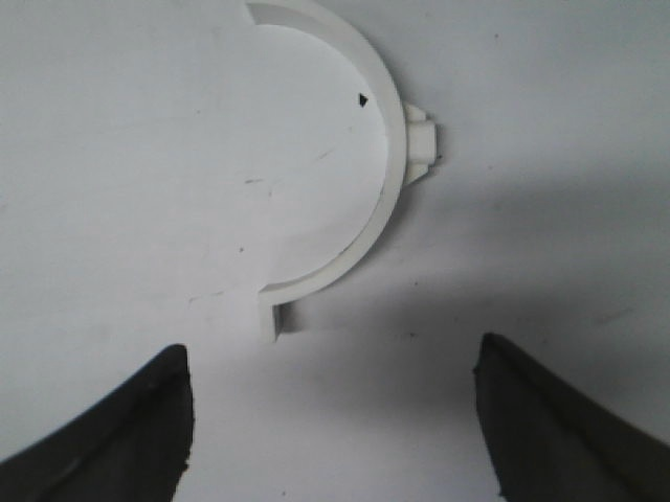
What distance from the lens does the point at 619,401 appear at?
0.220 m

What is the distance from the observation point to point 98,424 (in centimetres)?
8.1

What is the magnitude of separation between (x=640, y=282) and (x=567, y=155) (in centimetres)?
6.2

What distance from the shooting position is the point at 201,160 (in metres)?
0.225

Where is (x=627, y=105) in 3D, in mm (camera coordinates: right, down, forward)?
(124, -56, 218)

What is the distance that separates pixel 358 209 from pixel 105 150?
0.113 metres

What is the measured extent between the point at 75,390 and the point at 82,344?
0.021 meters

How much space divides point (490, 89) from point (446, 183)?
4.4 cm

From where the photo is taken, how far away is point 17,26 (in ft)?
0.743

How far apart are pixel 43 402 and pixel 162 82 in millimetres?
150

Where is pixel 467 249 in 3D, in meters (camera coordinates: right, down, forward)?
(0.058, 0.005, 0.221)

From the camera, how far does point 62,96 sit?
0.226 metres

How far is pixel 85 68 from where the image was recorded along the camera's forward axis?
0.226 meters

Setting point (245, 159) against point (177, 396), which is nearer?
point (177, 396)

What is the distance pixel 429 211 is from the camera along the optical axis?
222 millimetres

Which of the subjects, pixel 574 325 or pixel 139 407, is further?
pixel 574 325

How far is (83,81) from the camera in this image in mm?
226

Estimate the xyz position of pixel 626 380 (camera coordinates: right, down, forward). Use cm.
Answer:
(12.4, 6.0, 21.9)

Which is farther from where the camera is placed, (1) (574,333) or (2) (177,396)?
(1) (574,333)

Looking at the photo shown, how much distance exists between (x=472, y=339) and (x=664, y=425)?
3.44 inches

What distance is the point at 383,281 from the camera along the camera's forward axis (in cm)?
22.3
